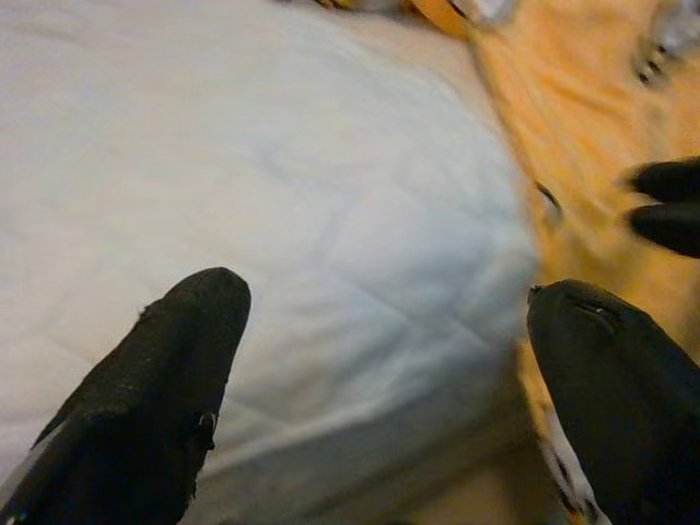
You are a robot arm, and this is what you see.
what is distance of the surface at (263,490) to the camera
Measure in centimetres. Around 39.5 centimetres.
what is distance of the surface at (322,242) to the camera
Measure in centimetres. Around 34.6 centimetres.
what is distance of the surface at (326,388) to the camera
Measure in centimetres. Around 33.7 centimetres.
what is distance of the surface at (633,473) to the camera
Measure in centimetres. Around 6.6 centimetres.
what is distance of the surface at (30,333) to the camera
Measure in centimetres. Around 30.3 centimetres.
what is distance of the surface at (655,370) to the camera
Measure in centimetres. Around 6.5 centimetres.
